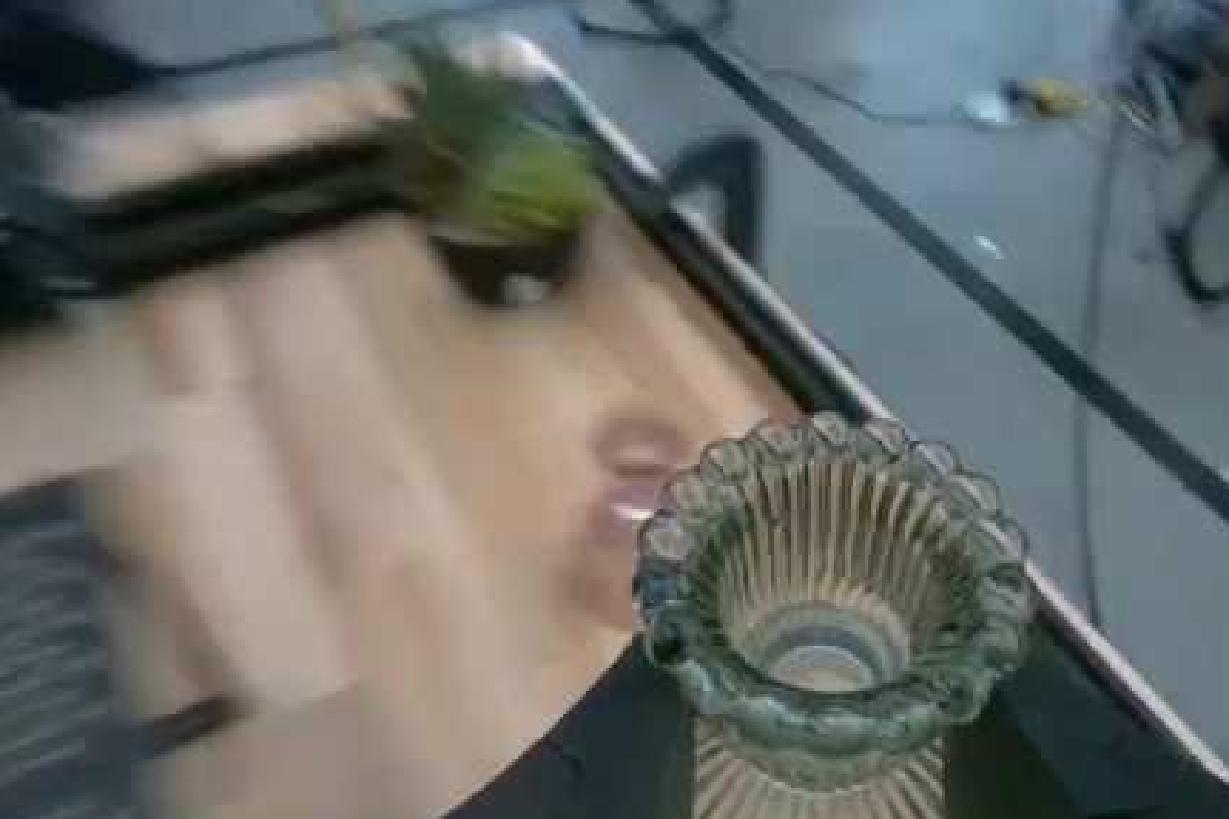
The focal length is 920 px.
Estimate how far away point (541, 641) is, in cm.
40.5
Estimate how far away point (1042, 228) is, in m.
2.07
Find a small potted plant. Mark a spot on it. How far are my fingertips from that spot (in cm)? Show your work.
Where the fingertips would meet: pixel (804, 659), depth ≈ 10.9 cm
Small potted plant: pixel (490, 174), depth ≈ 49.0 cm
Ahead = object depth - fingertip depth = 49.0 - 10.9 = 38.1 cm
Right of the fingertips ≈ -13.0 cm
Down from the fingertips ≈ -19.4 cm
Straight-line distance = sqrt(ahead^2 + right^2 + down^2) = sqrt(38.1^2 + (-13.0)^2 + (-19.4)^2) = 44.7 cm
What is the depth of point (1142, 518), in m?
1.56
